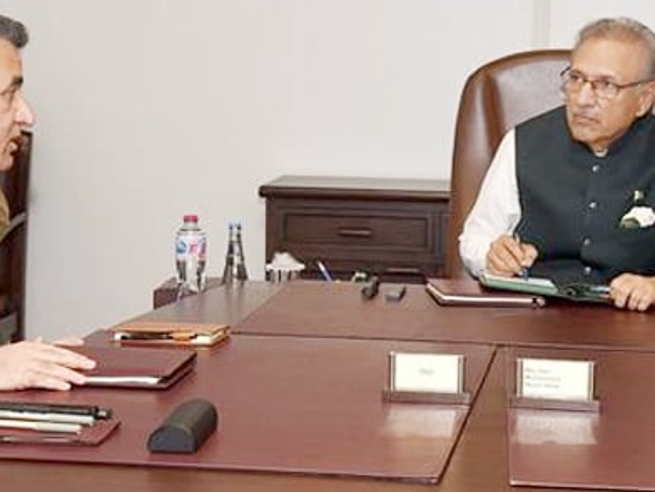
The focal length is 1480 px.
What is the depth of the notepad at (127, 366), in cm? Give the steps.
Edge pixels: (72, 350), (197, 355)
Real size ≈ 18.7 cm
Size in the image = √((197 - 72)² + (355 - 350)²) = 125 px
Distance = focal length × real size / size in the image = 1480 × 18.7 / 125 = 221.4 cm
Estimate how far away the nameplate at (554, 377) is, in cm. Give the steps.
Edge pixels: (515, 378), (594, 381)
Real size ≈ 11.1 cm
Size in the image = √((594 - 515)² + (381 - 378)²) = 79 px
Distance = focal length × real size / size in the image = 1480 × 11.1 / 79 = 207.9 cm
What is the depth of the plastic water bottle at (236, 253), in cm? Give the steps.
Edge pixels: (234, 222), (234, 282)
Real size ≈ 15.6 cm
Size in the image = 282 - 222 = 60 px
Distance = focal length × real size / size in the image = 1480 × 15.6 / 60 = 384.8 cm
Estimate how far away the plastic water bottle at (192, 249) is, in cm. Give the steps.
Edge pixels: (190, 214), (190, 294)
Real size ≈ 20.4 cm
Size in the image = 294 - 214 = 80 px
Distance = focal length × real size / size in the image = 1480 × 20.4 / 80 = 377.4 cm
